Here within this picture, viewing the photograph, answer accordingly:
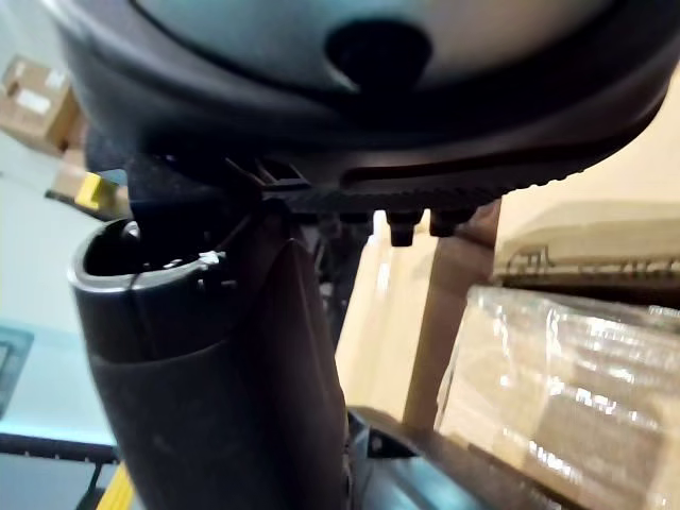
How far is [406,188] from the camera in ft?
0.242

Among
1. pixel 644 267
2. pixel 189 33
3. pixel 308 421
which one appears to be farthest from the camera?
pixel 644 267

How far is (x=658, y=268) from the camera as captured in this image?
107mm

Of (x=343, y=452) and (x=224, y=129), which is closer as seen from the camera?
(x=224, y=129)

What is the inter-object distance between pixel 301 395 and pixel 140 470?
3.4 cm

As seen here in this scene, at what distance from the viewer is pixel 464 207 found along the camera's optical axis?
85 millimetres

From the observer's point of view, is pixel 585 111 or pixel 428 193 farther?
pixel 428 193

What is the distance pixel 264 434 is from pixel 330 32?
70 millimetres

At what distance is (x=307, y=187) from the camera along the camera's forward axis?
73 millimetres

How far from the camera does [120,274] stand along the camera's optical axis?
2.41 inches

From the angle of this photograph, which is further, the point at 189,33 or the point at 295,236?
the point at 295,236

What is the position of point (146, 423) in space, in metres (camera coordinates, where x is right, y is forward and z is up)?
(-0.037, 0.060, -0.031)

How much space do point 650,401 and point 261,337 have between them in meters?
0.118

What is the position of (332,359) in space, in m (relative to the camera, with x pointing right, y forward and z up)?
(-0.004, 0.091, -0.028)

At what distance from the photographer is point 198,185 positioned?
0.061 meters

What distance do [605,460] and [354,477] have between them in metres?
0.081

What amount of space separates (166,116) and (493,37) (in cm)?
5.3

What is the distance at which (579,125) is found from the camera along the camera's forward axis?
0.056 metres

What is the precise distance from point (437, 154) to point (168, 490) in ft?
0.275

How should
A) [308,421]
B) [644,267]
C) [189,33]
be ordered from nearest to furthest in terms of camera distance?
1. [189,33]
2. [308,421]
3. [644,267]

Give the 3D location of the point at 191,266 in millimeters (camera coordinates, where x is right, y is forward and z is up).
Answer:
(-25, 53, -1)

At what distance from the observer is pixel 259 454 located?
6.3 centimetres

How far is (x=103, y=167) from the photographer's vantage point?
6.6 centimetres
